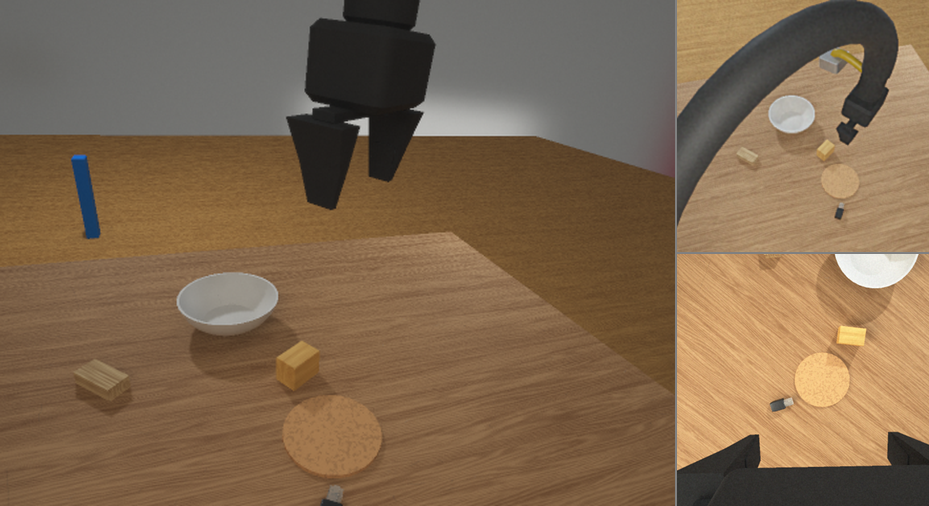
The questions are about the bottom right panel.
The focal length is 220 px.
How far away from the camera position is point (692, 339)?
0.386 m

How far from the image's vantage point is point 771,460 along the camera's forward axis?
1.357ft

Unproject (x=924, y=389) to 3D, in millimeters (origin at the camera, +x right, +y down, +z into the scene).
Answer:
(213, 17, 380)

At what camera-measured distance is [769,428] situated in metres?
0.404

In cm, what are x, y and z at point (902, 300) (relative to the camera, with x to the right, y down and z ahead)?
(16.9, -13.4, 35.9)

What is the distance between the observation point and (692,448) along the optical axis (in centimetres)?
41.8

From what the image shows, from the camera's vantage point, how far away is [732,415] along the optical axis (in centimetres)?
40.4

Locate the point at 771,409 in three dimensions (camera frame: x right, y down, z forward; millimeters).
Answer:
(-58, 53, 399)

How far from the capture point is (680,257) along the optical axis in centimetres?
36.6

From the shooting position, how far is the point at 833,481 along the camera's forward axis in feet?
0.216

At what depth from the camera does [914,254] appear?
316 millimetres

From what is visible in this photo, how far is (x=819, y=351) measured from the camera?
0.379 metres
